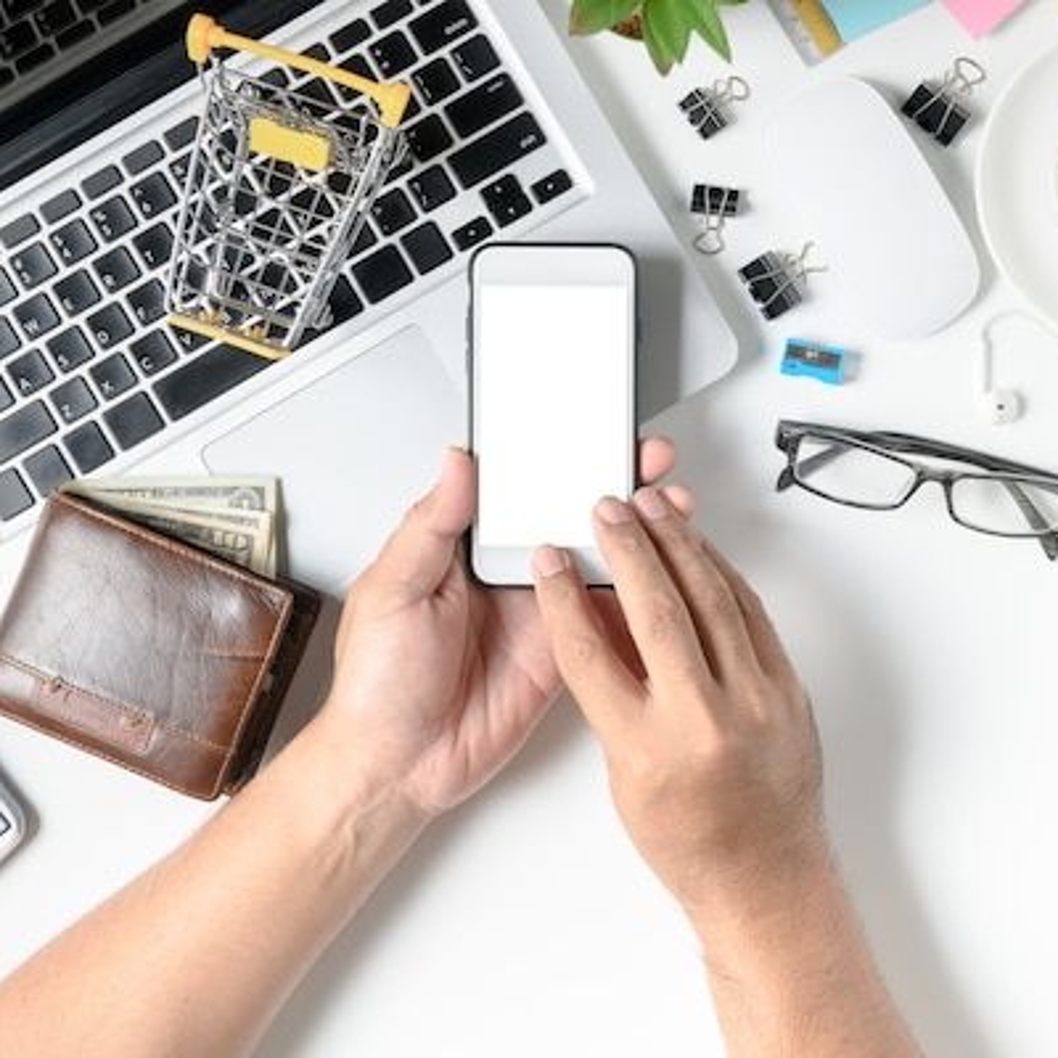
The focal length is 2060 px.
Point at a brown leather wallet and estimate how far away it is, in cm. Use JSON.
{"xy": [144, 649], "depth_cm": 86.9}
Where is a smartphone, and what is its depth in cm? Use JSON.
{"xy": [551, 400], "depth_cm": 85.4}
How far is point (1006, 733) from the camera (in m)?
0.896
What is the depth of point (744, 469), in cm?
89.7
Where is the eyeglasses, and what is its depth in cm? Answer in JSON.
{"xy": [903, 477], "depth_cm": 89.0}
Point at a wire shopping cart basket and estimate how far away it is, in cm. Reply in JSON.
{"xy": [276, 191], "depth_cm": 86.4}
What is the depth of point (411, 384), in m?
0.881
